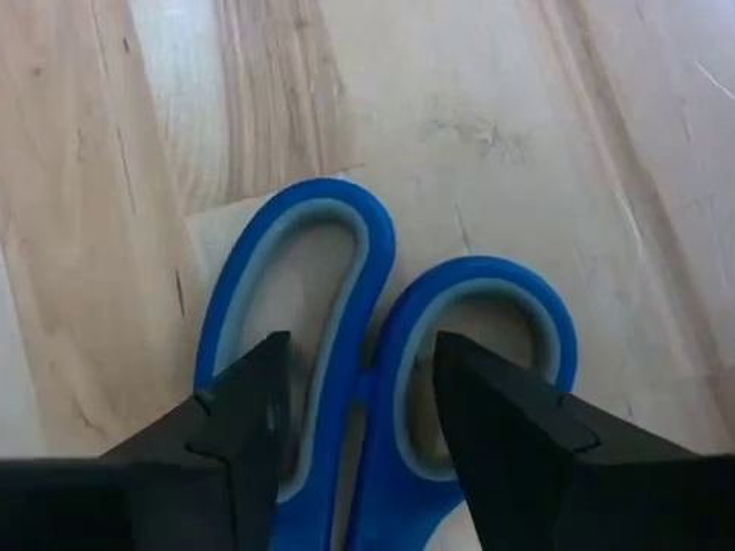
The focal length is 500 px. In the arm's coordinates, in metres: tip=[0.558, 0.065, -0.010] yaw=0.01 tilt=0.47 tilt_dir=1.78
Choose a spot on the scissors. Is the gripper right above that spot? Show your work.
Scissors: at (386, 391)
Where the gripper would land: (374, 357)
Error right in the picture ≈ 0.002 m
Error up in the picture ≈ -0.005 m
Picture right, in the arm's axes = (cos(yaw), sin(yaw)) = (cos(0.01), sin(0.01)) = (1.000, 0.010)
Picture up, in the arm's axes = (-sin(yaw), cos(yaw)) = (-0.010, 1.000)
Move = error right × picture right + error up × picture up = 0.002 × (1.000, 0.010) + (-0.005) × (-0.010, 1.000) = (0.002, -0.005) m
Target = tip + move = (0.558, 0.065) + (0.002, -0.005) = (0.560, 0.060) m
Distance to move = √(0.002² + (-0.005)²) = 0.005 m
Lined up (within 0.02 m)? 0.005 < 0.02, so yes
